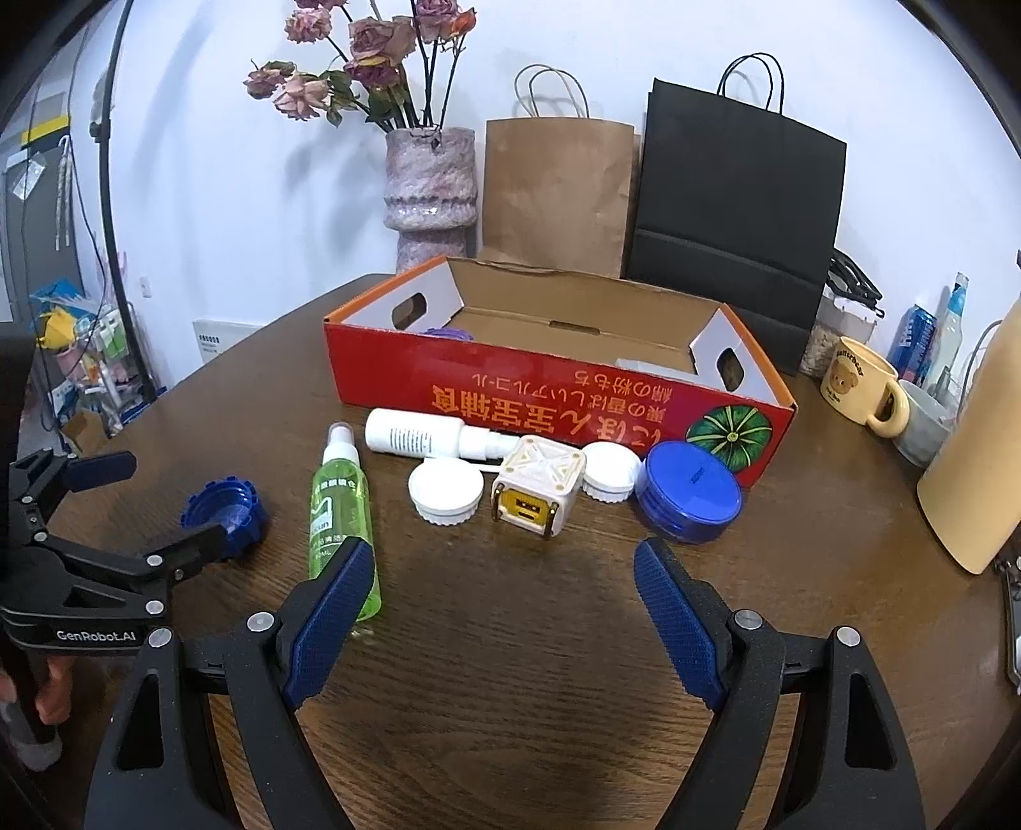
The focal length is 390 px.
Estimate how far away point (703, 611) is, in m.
0.070
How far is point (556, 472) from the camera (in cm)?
20.1
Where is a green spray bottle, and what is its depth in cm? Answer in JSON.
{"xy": [338, 485], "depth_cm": 18.3}
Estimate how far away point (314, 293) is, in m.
0.712
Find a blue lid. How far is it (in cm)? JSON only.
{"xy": [689, 482], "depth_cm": 20.1}
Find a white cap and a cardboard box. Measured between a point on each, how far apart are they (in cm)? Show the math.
White cap: pixel (445, 488), depth ≈ 20.9 cm
Cardboard box: pixel (558, 361), depth ≈ 22.1 cm
Gap across the image ≈ 9.5 cm
Depth gap = 22.1 - 20.9 = 1.2 cm
Distance = √(gap across the image² + depth gap²) = √(9.5² + 1.2²) = 9.6 cm
